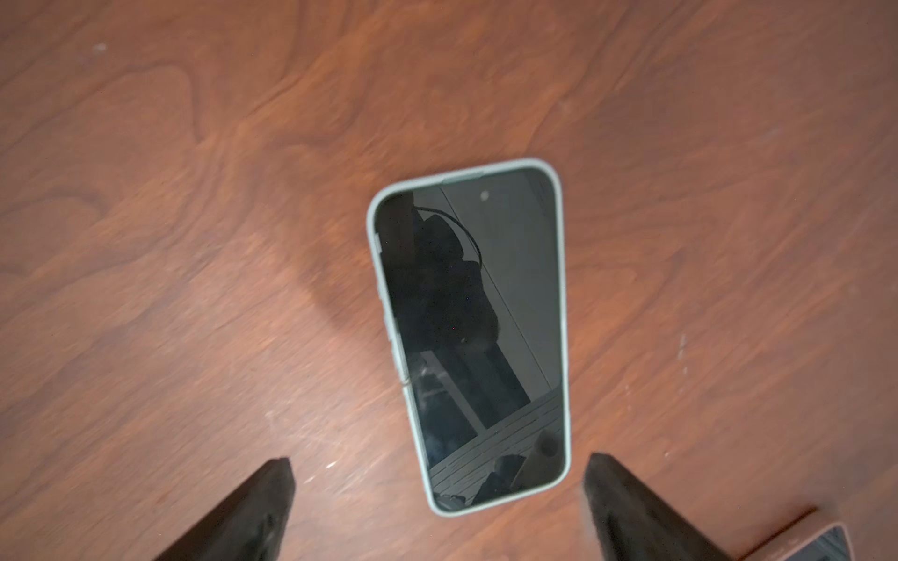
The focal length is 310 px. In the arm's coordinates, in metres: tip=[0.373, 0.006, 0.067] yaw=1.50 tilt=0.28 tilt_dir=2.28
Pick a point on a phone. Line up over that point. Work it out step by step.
Phone: at (469, 335)
Where the gripper would land: (422, 381)
Offset right in the picture ≈ 0.021 m
Offset up in the picture ≈ 0.019 m
Picture right, in the arm's axes = (cos(yaw), sin(yaw)) = (cos(1.50), sin(1.50)) = (0.071, 0.997)
Picture up, in the arm's axes = (-sin(yaw), cos(yaw)) = (-0.997, 0.071)
Move = offset right × picture right + offset up × picture up = 0.021 × (0.071, 0.997) + 0.019 × (-0.997, 0.071) = (-0.017, 0.022) m
New position = tip + move = (0.373, 0.006) + (-0.017, 0.022) = (0.356, 0.028) m
Distance to move = √((-0.017)² + 0.022²) = 0.028 m
Lined up already (within 0.02 m)? 0.028 ≥ 0.02, so no
